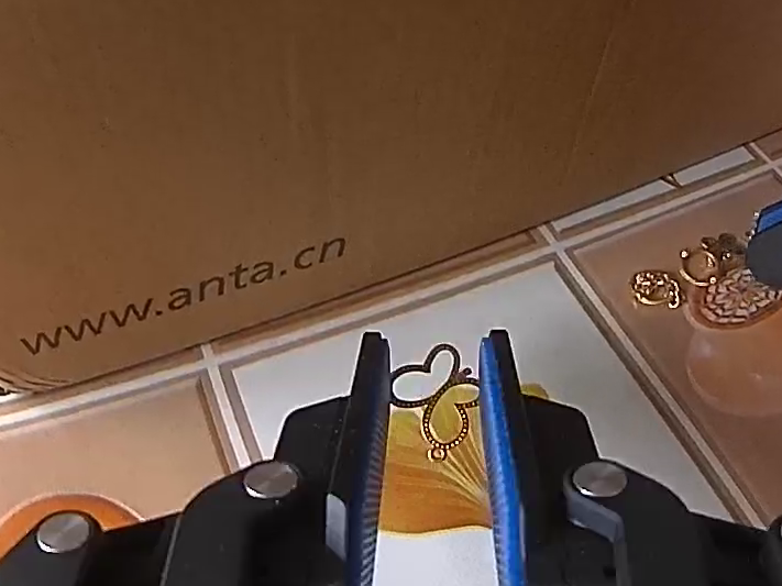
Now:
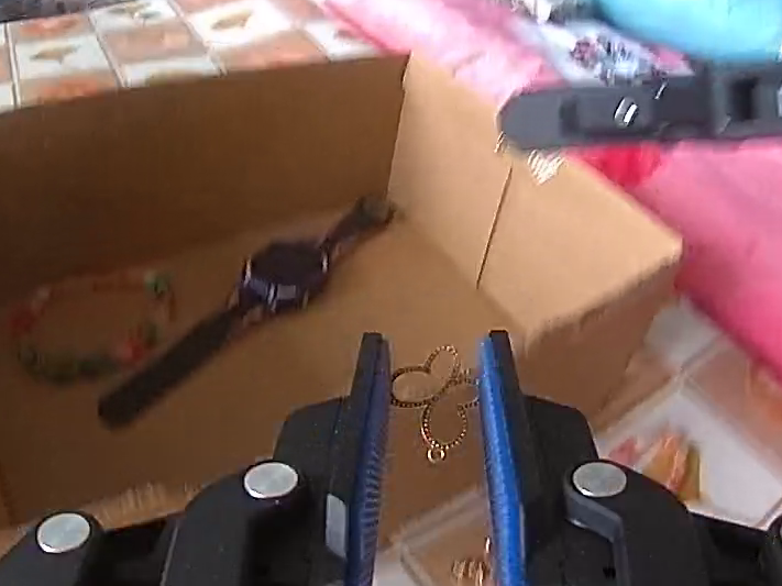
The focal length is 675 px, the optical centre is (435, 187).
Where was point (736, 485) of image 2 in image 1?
out of view
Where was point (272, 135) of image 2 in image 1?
out of view
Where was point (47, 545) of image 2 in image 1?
on the gripper
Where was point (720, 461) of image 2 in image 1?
out of view
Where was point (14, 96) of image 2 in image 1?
out of view
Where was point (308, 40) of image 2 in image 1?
out of view
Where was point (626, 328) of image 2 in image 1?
out of view
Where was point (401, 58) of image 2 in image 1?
out of view
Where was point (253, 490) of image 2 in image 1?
on the gripper
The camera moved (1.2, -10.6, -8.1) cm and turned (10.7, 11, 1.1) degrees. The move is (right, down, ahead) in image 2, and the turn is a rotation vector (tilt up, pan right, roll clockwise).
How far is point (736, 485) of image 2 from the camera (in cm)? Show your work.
In image 1: out of view, so can't triangulate
Depth ~ 31.2 cm
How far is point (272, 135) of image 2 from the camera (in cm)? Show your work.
In image 1: out of view, so can't triangulate
Depth ~ 39.0 cm
